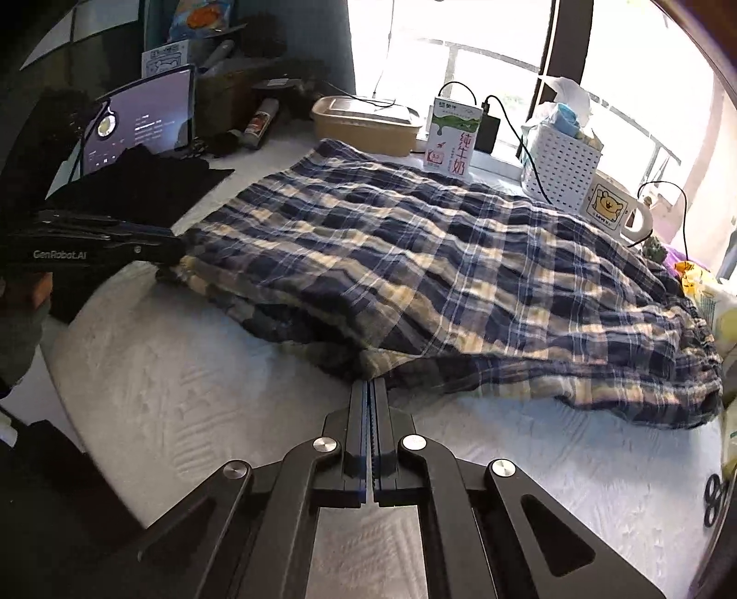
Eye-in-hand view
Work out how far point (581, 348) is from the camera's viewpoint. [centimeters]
13.5 centimeters.

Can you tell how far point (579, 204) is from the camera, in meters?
0.300 meters.

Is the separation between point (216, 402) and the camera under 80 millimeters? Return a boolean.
False

